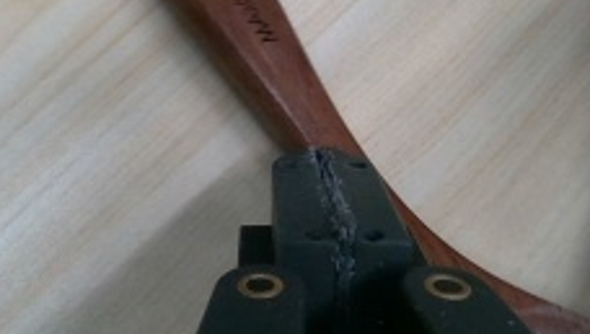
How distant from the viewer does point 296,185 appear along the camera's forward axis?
8.9 centimetres

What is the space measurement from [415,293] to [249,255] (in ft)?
0.09

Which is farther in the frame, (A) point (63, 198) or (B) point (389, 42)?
(B) point (389, 42)

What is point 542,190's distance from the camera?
0.14 meters

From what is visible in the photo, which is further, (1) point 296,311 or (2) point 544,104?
(2) point 544,104

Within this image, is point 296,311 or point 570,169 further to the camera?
point 570,169

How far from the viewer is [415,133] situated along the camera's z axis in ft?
0.44

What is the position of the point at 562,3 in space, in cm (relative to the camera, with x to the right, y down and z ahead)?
(7.3, -4.5, 15.7)

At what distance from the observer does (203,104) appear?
4.91 inches

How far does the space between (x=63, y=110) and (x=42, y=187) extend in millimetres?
18

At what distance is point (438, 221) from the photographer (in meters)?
0.13

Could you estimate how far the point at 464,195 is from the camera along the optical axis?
130 mm

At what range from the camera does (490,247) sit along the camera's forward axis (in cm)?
12.7

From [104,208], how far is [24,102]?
0.03 m

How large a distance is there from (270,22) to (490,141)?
0.06 m

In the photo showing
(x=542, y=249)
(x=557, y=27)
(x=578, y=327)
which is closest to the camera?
(x=578, y=327)

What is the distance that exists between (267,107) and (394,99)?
0.04m

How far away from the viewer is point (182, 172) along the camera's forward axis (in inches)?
4.67

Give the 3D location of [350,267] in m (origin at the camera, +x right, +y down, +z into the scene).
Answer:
(0.008, 0.014, 0.077)

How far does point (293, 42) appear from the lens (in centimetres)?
10.8

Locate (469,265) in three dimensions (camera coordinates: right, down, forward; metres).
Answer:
(0.035, 0.020, 0.115)

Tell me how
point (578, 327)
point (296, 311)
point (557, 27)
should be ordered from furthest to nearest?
1. point (557, 27)
2. point (578, 327)
3. point (296, 311)
